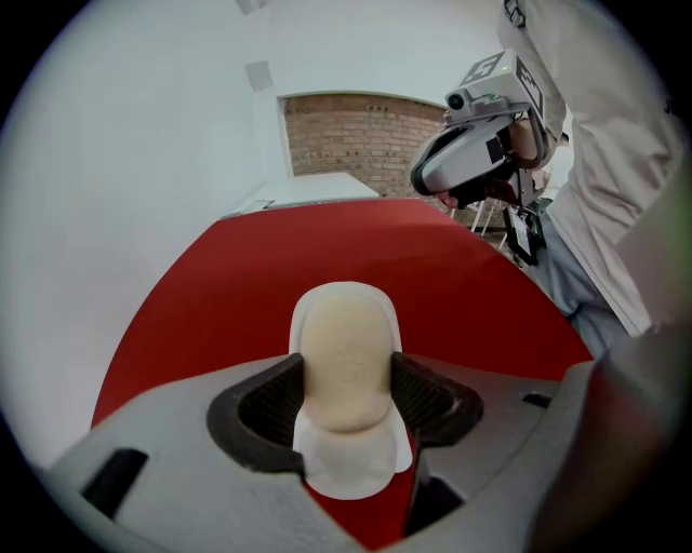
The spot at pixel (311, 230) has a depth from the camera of thirty-nine centimetres.
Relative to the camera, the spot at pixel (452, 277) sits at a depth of twenty-five centimetres.
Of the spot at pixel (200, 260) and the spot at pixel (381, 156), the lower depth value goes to the spot at pixel (200, 260).
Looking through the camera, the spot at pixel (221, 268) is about twenty-eight centimetres away.
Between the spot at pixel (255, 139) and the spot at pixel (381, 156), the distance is one hundred eleven centimetres.
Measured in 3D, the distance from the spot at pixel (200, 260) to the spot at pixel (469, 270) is fifty-seven centimetres.
